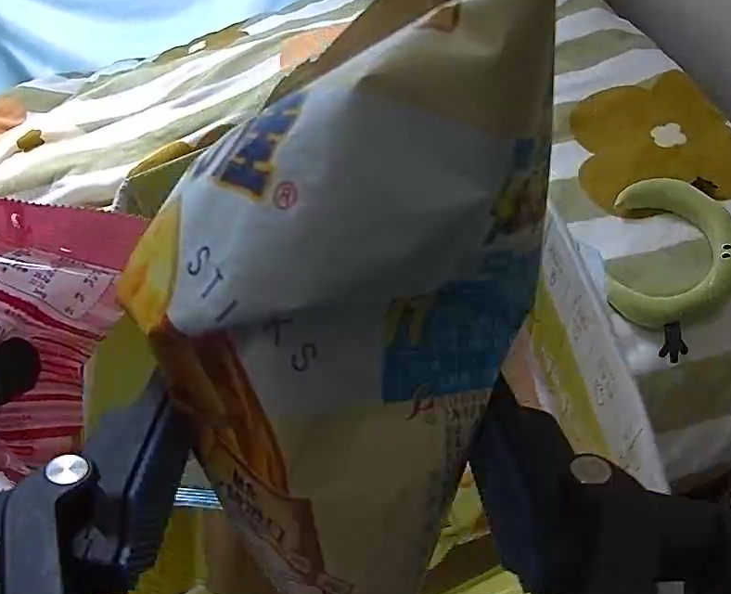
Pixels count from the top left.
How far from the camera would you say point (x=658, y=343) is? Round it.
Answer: 21 in
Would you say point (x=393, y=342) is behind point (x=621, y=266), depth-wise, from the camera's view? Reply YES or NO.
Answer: NO
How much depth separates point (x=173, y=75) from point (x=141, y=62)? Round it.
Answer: 8 in
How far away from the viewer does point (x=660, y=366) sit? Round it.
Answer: 21 in
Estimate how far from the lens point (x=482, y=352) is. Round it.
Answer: 4 in
